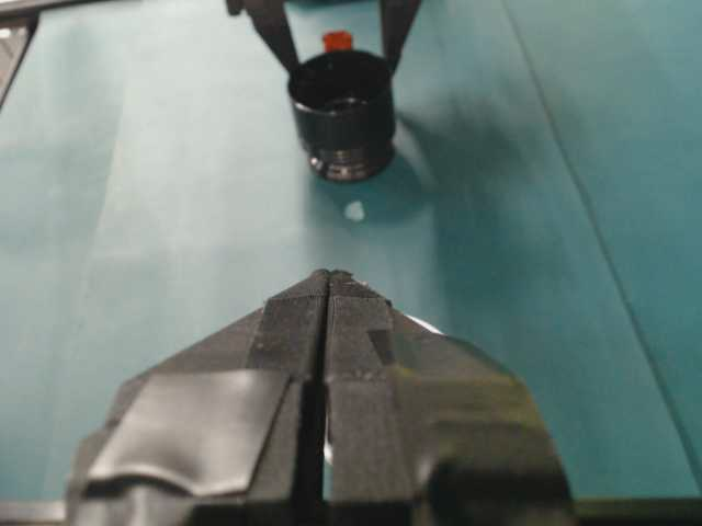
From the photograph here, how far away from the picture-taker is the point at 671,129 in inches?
19.42

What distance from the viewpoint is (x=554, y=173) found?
1.563 ft

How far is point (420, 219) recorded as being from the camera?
0.46 m

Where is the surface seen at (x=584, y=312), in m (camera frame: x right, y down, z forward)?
(0.129, 0.010, 0.402)

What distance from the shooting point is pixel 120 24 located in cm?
67.2

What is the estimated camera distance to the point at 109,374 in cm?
41.3

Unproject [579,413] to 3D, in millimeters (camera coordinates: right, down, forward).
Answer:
(114, 63, 363)

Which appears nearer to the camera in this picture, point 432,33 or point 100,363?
point 100,363

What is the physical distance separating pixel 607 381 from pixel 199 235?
0.929ft

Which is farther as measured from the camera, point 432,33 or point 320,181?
point 432,33

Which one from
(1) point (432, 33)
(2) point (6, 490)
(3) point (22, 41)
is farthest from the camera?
(3) point (22, 41)

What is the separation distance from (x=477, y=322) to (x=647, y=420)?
10.7 cm

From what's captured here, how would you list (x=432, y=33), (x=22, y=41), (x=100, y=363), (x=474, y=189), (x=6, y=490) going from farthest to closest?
1. (x=22, y=41)
2. (x=432, y=33)
3. (x=474, y=189)
4. (x=100, y=363)
5. (x=6, y=490)

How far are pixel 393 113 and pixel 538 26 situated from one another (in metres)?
0.20

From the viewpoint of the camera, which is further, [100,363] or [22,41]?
[22,41]

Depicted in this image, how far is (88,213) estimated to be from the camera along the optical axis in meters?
0.51

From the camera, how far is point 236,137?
540mm

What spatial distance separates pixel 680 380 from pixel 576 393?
5.7 cm

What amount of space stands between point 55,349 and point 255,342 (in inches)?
15.44

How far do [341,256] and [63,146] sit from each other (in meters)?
0.28

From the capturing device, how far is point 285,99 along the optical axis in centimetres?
56.4

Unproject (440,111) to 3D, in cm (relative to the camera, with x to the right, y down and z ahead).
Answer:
(5.9, -14.3, 53.2)

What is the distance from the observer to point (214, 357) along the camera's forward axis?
0.08 m
